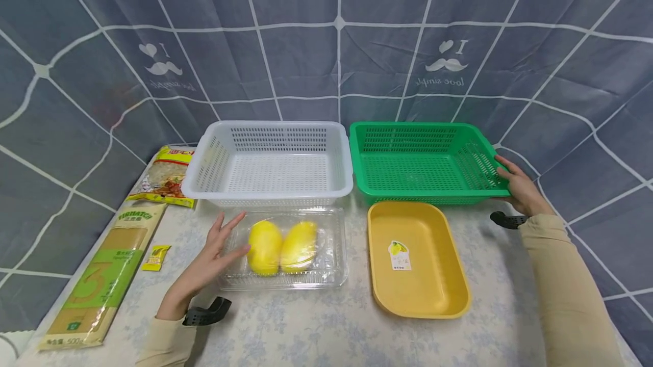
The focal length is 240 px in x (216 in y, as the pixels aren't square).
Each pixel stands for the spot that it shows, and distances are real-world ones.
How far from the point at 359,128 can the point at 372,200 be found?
21.5cm

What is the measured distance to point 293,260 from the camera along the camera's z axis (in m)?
0.452

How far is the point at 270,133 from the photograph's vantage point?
2.108 feet

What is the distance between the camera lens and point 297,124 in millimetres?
629

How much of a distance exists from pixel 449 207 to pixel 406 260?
0.691 ft

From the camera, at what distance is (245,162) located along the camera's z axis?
656mm

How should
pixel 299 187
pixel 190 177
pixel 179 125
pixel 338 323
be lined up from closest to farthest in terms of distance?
1. pixel 338 323
2. pixel 190 177
3. pixel 299 187
4. pixel 179 125

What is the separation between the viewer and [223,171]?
0.620 meters

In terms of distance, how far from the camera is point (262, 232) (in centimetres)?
46.6

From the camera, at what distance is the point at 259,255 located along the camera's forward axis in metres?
0.454

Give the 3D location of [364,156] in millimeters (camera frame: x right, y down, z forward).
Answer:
(99, -84, 689)

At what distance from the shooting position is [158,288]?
1.475 ft

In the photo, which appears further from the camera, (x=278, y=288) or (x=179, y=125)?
(x=179, y=125)

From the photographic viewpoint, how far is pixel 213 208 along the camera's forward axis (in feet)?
1.858

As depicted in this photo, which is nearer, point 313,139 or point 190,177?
point 190,177

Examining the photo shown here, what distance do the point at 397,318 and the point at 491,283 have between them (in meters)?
0.213

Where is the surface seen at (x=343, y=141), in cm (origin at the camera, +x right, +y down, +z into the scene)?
(3.3, -11.5, 59.2)

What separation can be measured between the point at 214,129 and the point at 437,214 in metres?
0.566

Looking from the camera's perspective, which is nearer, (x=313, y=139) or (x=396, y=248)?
(x=396, y=248)

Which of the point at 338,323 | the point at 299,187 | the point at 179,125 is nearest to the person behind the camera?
the point at 338,323

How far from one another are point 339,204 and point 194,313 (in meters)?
0.361

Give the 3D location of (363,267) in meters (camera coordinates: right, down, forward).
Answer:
(0.068, 0.191, 0.488)

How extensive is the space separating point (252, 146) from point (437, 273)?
566 millimetres
